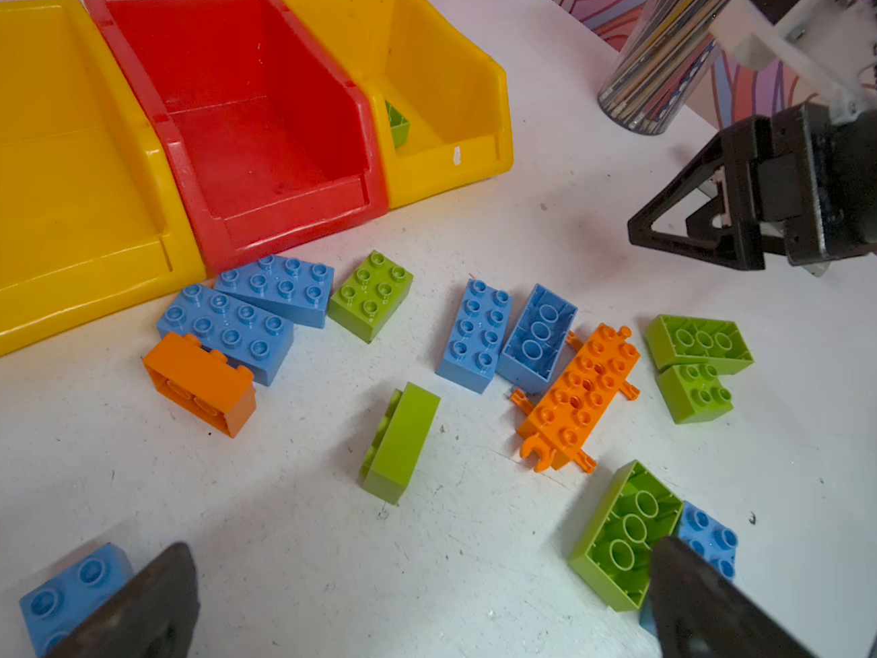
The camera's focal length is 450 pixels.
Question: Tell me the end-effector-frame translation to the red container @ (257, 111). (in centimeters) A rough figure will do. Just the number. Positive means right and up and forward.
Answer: (-13, 6, 34)

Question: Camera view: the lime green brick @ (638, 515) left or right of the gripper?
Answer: right

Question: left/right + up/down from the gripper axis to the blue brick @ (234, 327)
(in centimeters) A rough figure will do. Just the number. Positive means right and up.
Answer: (-10, -3)

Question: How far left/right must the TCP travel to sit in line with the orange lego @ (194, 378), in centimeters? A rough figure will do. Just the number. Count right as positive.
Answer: -10

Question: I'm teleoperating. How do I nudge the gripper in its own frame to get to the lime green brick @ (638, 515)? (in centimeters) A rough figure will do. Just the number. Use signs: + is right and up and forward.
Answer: (12, -11, 10)

